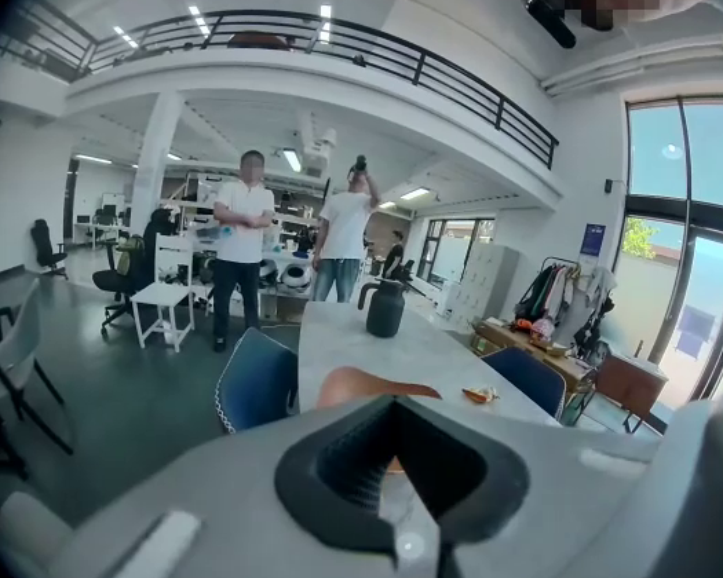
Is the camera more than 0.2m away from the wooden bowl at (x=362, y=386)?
Yes

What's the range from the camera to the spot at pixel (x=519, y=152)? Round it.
Approximately 1.9m

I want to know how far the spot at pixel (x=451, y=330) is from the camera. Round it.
Approximately 3.5m

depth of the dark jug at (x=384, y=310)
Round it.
Approximately 0.8m

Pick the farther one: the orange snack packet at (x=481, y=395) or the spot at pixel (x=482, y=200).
The spot at pixel (x=482, y=200)

